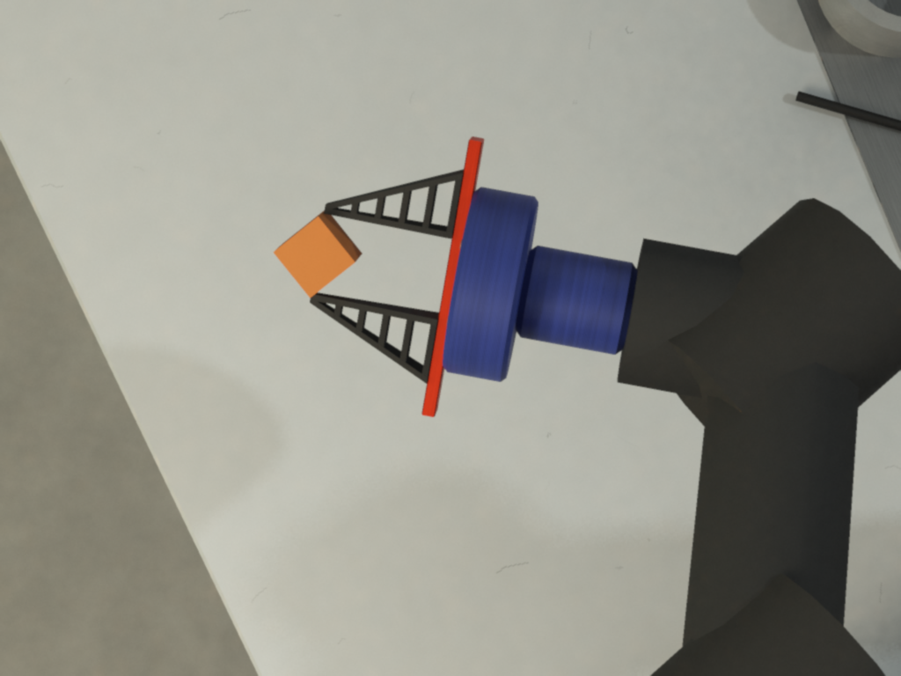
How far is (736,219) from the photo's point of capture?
1346 millimetres

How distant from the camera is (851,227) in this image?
38.58 inches

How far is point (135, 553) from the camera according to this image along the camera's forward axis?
78.47 inches

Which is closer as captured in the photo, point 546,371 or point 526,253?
point 526,253

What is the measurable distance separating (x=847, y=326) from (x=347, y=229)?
436 mm

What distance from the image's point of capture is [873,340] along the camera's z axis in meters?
0.97

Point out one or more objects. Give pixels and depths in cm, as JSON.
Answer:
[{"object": "block", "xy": [318, 253], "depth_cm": 100.7}]

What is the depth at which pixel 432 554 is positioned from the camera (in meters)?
1.31

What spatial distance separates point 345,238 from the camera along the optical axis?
1.02 meters

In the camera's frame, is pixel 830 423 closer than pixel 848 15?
Yes

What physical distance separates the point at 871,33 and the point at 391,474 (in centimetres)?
37.6

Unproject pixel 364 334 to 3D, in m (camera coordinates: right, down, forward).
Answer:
(-0.038, -0.001, 1.019)

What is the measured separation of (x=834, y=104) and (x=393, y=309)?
0.43m

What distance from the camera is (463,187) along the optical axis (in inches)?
39.44

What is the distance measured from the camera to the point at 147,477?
2005 millimetres

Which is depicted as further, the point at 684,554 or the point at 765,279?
the point at 684,554

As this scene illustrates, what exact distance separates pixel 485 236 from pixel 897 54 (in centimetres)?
46.7

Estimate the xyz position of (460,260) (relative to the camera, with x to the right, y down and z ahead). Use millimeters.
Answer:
(4, -33, 977)
